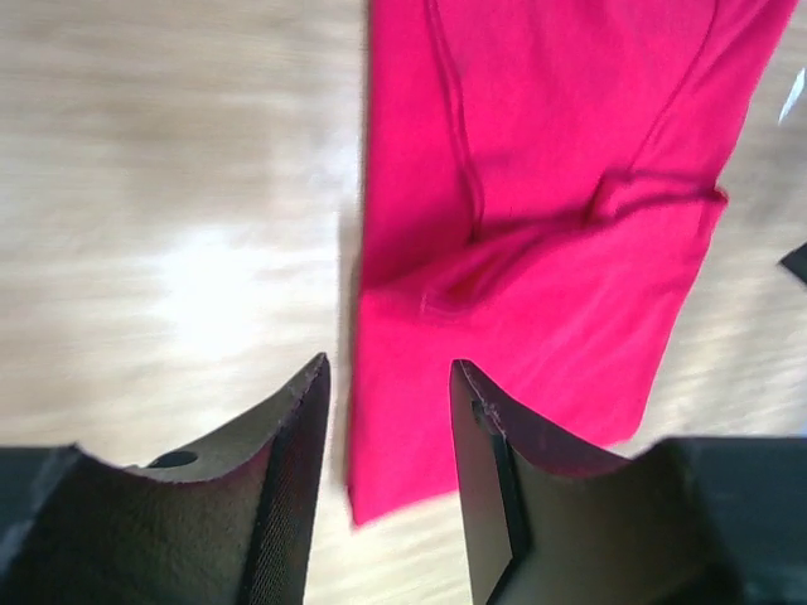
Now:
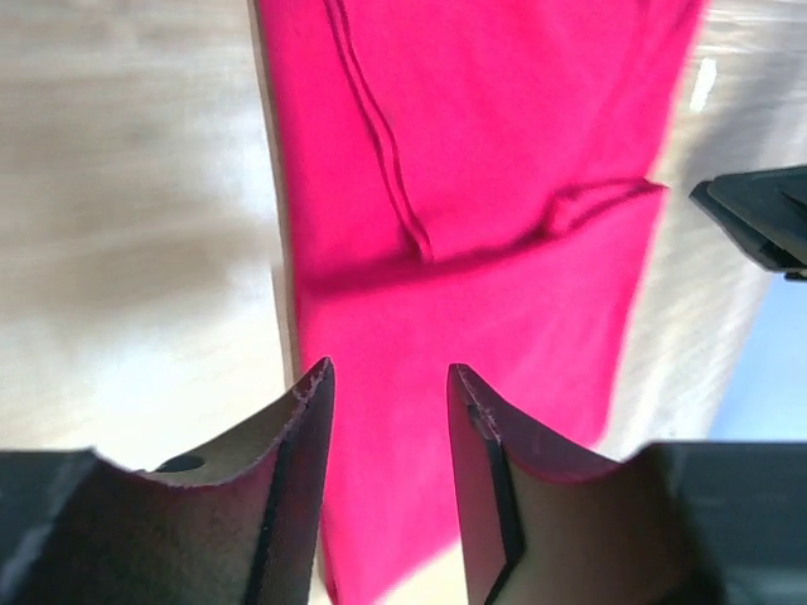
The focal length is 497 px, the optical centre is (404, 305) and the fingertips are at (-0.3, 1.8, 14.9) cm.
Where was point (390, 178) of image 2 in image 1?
[454, 126]
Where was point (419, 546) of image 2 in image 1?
[429, 484]
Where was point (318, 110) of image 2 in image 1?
[402, 54]
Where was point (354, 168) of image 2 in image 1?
[425, 111]
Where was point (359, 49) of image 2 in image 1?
[443, 8]
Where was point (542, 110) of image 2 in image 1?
[602, 89]
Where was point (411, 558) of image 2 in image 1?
[423, 491]
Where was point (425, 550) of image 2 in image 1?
[434, 489]
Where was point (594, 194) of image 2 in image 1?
[649, 184]
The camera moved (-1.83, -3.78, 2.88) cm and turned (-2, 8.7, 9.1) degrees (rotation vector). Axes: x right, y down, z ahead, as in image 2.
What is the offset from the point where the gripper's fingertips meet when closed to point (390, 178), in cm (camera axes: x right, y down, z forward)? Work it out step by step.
Match in image 1: (454, 126)
Lens distortion: small
Corrected for the turn = (454, 126) rotated by (2, -8.7, -9.1) degrees = (348, 106)
Disparity in y = 106 - 178 = -72 px
Pixels from centre = 106 - 305 = -199 px
Depth = (focal length * move down - pixels from centre * move ahead) / disparity = (497 * (-3.78) - (-199) * 2.88) / (-72) = (-1878.66 - (-573.12)) / (-72) = -1305.54 / (-72) = 18.1 cm
Right of the camera = (x - centre x) * depth / focal length = (390 - 404) * 18.1 / 497 = -0.5 cm
Down from the camera = (y - centre y) * depth / focal length = (178 - 305) * 18.1 / 497 = -4.6 cm
Offset = (right, down, depth) - fingertips = (-0.5, -4.6, 18.1) - (-0.3, 1.8, 14.9) = (-0.2, -6.4, 3.2) cm
Between the fingers? no
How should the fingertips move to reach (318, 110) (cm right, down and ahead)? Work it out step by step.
Match in image 1: (402, 54)
Lens distortion: small
Corrected for the turn = (402, 54) rotated by (2, -8.7, -9.1) degrees = (283, 37)
Disparity in y = 37 - 110 = -73 px
Pixels from centre = 37 - 305 = -268 px
Depth = (focal length * move down - pixels from centre * move ahead) / disparity = (497 * (-3.78) - (-268) * 2.88) / (-73) = (-1878.66 - (-771.84)) / (-73) = -1106.82 / (-73) = 15.2 cm
Right of the camera = (x - centre x) * depth / focal length = (318 - 404) * 15.2 / 497 = -2.6 cm
Down from the camera = (y - centre y) * depth / focal length = (110 - 305) * 15.2 / 497 = -6.0 cm
Offset = (right, down, depth) - fingertips = (-2.6, -6.0, 15.2) - (-0.3, 1.8, 14.9) = (-2.3, -7.8, 0.3) cm
Between the fingers? no
